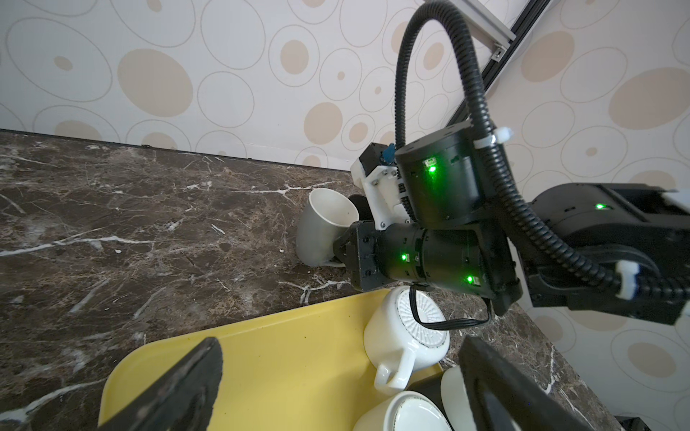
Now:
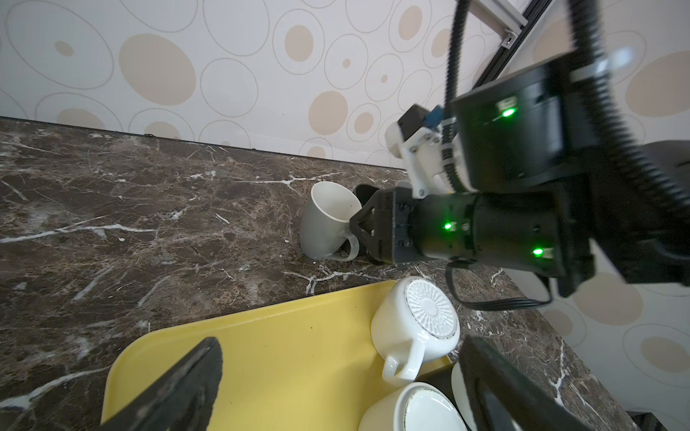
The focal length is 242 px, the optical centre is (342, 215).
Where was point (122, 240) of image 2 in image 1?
[118, 252]
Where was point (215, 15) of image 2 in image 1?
[212, 31]
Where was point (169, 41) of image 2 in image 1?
[167, 56]
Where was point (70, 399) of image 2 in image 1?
[67, 412]
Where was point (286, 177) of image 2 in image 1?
[281, 187]
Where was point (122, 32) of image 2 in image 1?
[121, 48]
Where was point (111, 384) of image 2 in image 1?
[107, 396]
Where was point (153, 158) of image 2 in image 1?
[150, 170]
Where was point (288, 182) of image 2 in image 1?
[283, 192]
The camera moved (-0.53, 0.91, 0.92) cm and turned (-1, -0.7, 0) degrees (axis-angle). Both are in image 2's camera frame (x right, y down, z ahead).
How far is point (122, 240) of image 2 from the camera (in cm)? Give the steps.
Same point in image 1: (118, 252)
Lens distortion: small
Corrected for the turn = (118, 252) rotated by (1, 0.7, 0) degrees = (124, 247)
Disparity in y = 247 - 240 = 7 px, too small to triangulate
Estimated depth ~ 29.6 cm
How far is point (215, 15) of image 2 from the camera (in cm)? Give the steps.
Same point in image 1: (212, 31)
Lens distortion: small, but non-square pixels can throw off triangulation
Estimated depth ~ 39.7 cm
